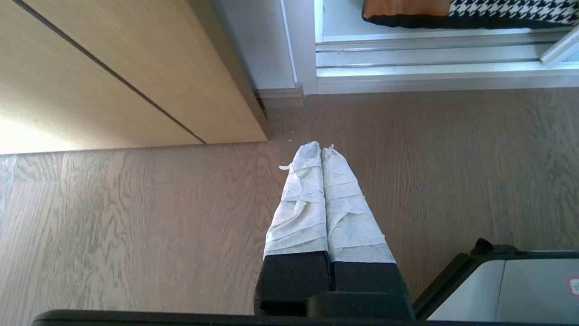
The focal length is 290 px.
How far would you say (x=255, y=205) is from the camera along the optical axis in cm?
69.3

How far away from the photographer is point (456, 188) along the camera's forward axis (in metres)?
0.66

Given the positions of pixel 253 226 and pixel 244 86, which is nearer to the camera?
pixel 244 86

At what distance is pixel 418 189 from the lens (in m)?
0.67

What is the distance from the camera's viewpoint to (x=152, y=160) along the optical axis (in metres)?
0.74

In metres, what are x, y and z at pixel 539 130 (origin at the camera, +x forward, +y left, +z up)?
(0.675, -0.582, 0.086)

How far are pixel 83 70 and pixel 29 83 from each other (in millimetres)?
104

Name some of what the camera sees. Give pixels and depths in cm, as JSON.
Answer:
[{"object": "floor", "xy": [136, 217], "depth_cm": 71.0}]

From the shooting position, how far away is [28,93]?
1.481ft

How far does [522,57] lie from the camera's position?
0.63m

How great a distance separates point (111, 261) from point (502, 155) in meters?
0.95

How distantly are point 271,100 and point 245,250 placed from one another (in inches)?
14.20

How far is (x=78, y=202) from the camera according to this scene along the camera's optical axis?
2.396 feet

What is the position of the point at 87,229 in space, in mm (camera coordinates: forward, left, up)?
(713, 497, -153)

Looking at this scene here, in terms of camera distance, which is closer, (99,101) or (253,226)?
(99,101)

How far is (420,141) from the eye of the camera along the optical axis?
69.5cm

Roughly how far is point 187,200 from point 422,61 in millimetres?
638

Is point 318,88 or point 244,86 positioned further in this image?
point 318,88
